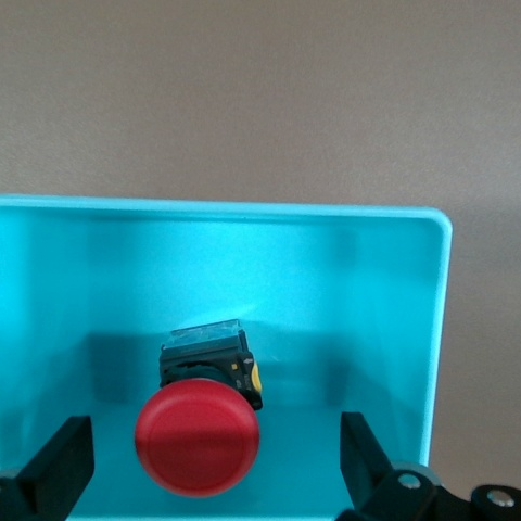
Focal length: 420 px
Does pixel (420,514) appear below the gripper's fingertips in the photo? Yes.
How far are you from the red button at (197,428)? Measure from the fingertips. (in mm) Roughly 40 millimeters.
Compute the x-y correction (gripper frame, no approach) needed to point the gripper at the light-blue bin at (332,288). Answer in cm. Shift 5 centimeters to the right and 5 centimeters up.
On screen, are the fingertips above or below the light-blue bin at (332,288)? The fingertips appear below the light-blue bin at (332,288) in the photo.
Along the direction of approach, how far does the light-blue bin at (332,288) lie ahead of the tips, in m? Approximately 0.04 meters.
